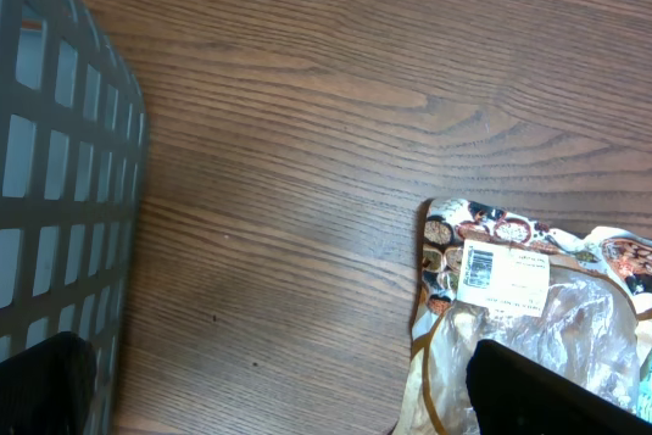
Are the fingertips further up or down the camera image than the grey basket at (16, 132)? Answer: down
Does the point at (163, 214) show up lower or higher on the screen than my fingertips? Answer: higher
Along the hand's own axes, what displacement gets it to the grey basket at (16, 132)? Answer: 8.8 cm left / 4.0 cm up / 6.1 cm forward
